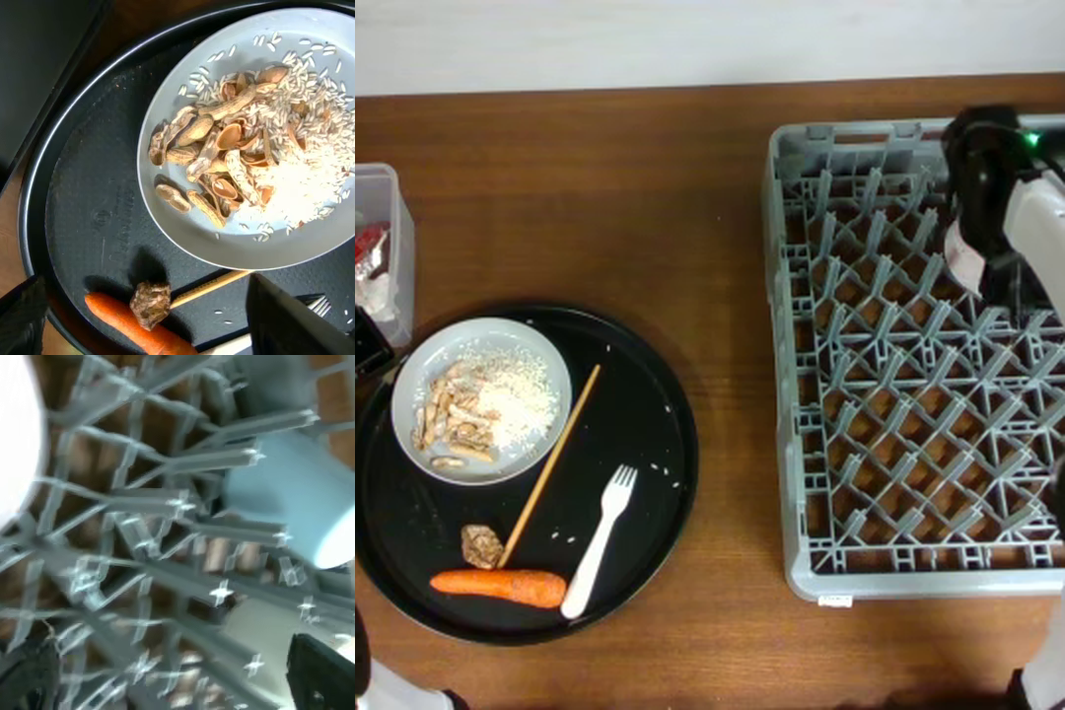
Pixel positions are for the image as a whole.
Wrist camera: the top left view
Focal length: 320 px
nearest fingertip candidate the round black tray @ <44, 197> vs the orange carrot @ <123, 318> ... The round black tray
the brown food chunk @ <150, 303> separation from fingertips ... 190 mm
